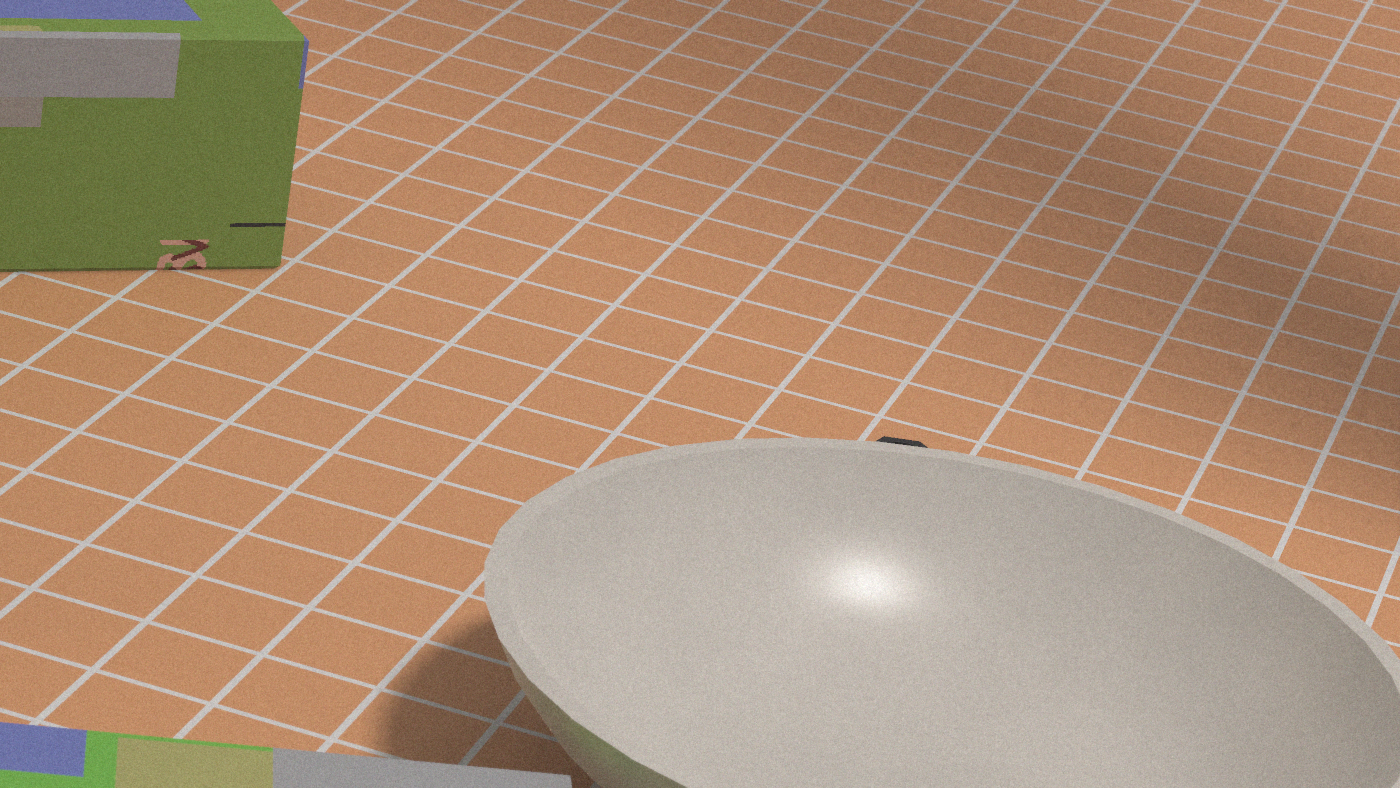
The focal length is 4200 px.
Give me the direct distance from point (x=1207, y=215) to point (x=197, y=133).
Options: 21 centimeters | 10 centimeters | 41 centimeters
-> 21 centimeters
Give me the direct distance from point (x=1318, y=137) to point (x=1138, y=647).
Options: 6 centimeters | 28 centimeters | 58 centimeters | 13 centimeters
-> 28 centimeters
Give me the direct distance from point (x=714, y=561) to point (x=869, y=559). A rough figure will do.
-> 2 centimeters.
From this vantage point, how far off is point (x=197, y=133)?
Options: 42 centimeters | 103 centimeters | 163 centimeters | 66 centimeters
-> 66 centimeters
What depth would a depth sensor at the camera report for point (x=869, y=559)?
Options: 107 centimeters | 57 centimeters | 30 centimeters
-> 57 centimeters
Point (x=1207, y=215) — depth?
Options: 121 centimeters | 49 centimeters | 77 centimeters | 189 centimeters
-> 77 centimeters
